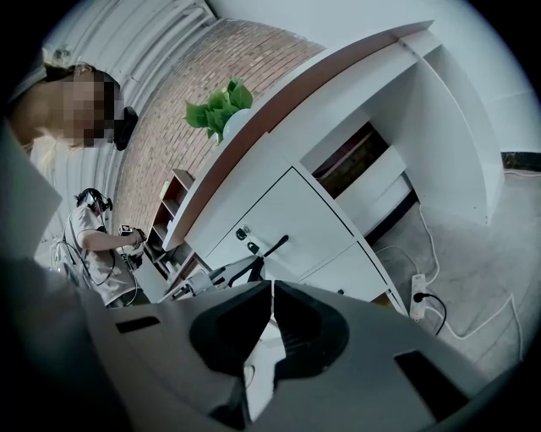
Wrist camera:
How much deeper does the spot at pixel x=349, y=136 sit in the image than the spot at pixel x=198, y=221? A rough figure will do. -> around 242 mm
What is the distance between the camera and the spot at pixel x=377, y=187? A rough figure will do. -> around 532 mm
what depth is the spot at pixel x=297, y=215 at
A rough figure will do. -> around 229 mm
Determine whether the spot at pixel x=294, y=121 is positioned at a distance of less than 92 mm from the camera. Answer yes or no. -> no
